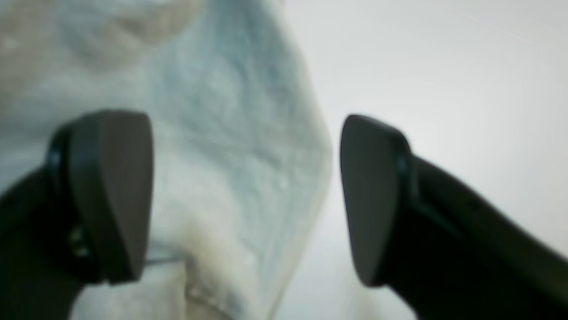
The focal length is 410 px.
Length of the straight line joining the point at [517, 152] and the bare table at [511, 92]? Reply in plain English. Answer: Measured point to point, the point at [517, 152] and the bare table at [511, 92] are 0.03 m apart.
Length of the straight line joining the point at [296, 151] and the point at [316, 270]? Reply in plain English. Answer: Measured point to point, the point at [296, 151] and the point at [316, 270] are 0.06 m apart.
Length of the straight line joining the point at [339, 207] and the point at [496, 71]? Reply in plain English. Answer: Measured point to point, the point at [339, 207] and the point at [496, 71] are 0.12 m apart.
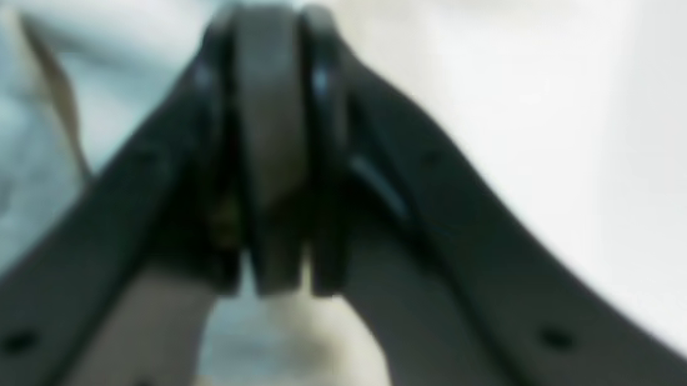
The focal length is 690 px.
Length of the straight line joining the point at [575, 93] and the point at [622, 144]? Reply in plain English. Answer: Measured point to point, the point at [575, 93] and the point at [622, 144] are 0.02 m apart.
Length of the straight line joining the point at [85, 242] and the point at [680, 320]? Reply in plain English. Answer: Measured point to point, the point at [85, 242] and the point at [680, 320] are 0.19 m apart.
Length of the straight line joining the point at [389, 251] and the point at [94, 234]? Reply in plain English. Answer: Measured point to point, the point at [389, 251] and the point at [94, 234] are 0.04 m apart.
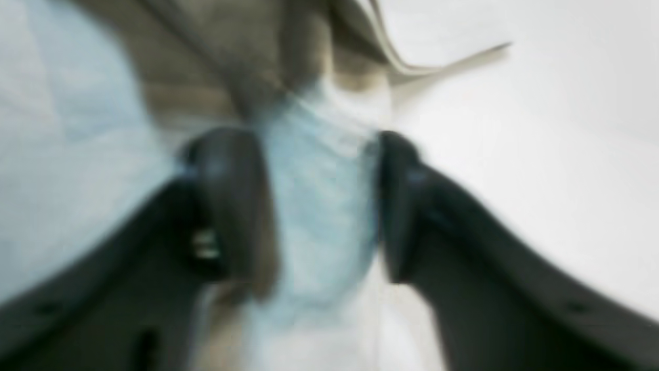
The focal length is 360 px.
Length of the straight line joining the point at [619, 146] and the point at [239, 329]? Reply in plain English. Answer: Measured point to point, the point at [619, 146] and the point at [239, 329] are 0.16 m apart.
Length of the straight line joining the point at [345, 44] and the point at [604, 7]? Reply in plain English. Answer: Measured point to point, the point at [345, 44] and the point at [604, 7] are 0.12 m apart.
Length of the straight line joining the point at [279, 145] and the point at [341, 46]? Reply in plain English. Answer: Measured point to point, the point at [279, 145] and the point at [341, 46] are 0.04 m apart.
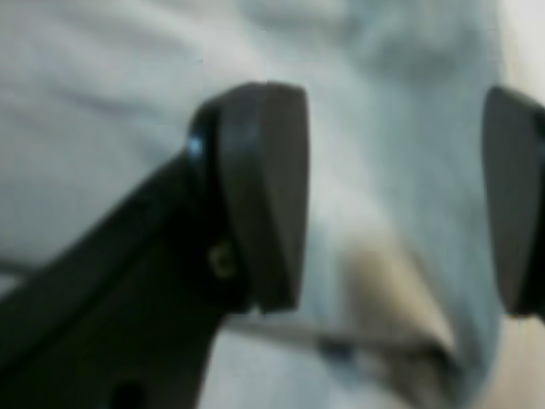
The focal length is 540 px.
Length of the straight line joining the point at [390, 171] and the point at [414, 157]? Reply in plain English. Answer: Measured point to point, the point at [390, 171] and the point at [414, 157] are 0.01 m apart.
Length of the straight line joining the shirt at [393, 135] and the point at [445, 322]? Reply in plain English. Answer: Measured point to point, the shirt at [393, 135] and the point at [445, 322] are 0.06 m apart.
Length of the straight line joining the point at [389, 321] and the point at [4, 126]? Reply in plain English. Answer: Measured point to point, the point at [389, 321] and the point at [4, 126] are 0.13 m apart.
